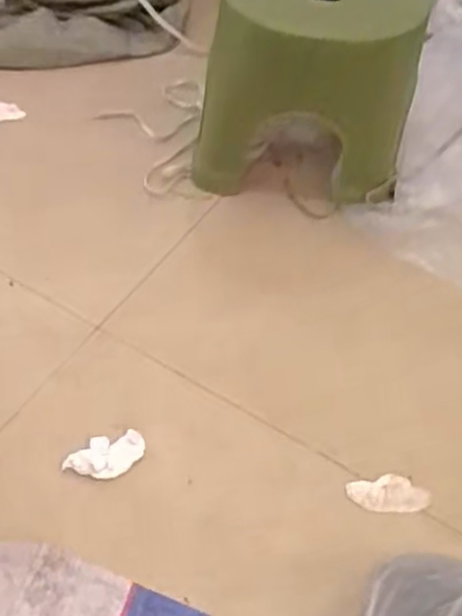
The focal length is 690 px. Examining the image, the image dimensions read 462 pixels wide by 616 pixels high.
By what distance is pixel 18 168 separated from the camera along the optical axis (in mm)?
1074

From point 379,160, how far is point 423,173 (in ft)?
0.270

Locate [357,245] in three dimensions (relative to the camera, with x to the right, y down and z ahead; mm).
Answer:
(166, -78, 967)

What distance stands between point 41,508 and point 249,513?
22.2 centimetres

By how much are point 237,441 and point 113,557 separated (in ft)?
0.623

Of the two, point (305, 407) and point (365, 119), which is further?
point (365, 119)

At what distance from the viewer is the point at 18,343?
0.838 m

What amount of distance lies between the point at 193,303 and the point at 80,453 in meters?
0.264

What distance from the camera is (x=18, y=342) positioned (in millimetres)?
839

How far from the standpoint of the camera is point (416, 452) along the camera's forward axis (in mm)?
768

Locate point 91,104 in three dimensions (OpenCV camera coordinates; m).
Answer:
(-0.230, -0.326, 1.168)

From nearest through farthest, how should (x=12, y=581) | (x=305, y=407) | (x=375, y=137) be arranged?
(x=12, y=581), (x=305, y=407), (x=375, y=137)

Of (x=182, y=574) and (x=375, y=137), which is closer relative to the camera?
(x=182, y=574)

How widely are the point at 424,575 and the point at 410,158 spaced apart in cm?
61.5

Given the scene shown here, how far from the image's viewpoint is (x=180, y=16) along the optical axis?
1344 mm

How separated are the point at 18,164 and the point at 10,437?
504 millimetres

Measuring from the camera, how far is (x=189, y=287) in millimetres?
913

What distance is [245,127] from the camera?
1.013 m

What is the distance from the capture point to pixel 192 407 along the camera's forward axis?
31.22 inches

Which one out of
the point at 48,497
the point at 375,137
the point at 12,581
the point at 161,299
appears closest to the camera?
the point at 12,581

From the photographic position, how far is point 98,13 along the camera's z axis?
128.2cm

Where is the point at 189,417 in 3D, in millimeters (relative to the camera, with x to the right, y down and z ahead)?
(-48, 127, 783)

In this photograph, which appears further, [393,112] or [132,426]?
[393,112]
